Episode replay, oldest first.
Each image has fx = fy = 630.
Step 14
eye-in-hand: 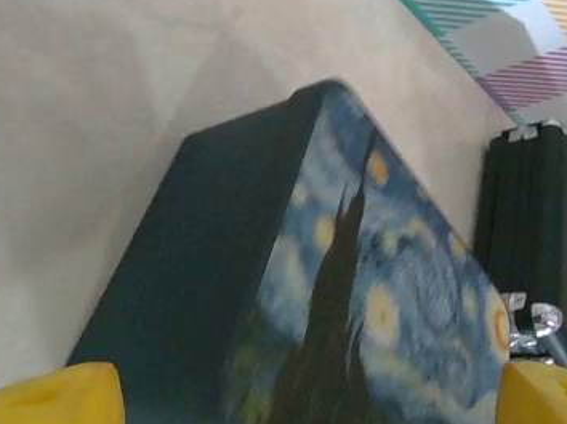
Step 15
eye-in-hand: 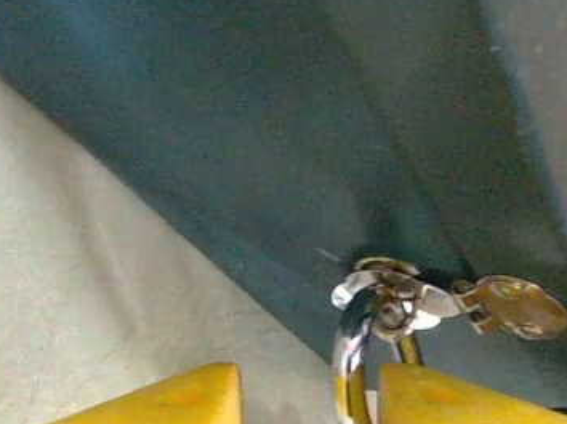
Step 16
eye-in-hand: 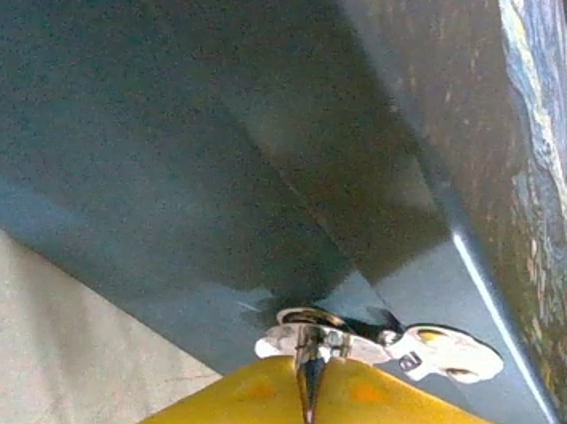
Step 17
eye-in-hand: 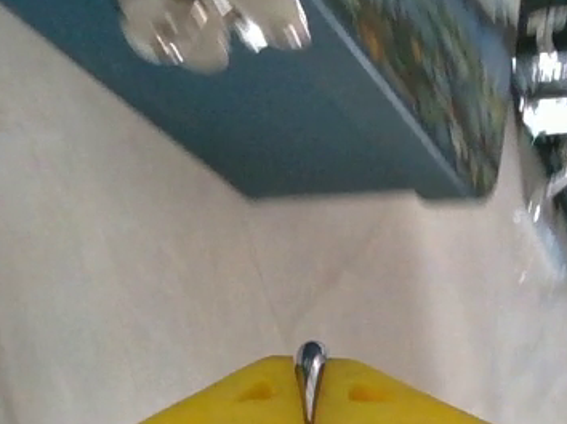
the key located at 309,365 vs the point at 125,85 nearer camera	The key located at 309,365.
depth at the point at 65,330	147 mm.
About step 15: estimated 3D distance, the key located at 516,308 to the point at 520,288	6 mm.
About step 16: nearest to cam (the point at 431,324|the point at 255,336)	The point at 431,324.
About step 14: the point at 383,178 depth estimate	237 mm.
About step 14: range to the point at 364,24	416 mm.
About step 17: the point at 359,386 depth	83 mm.
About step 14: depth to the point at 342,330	198 mm.
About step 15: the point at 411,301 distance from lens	106 mm.
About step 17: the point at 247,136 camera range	156 mm.
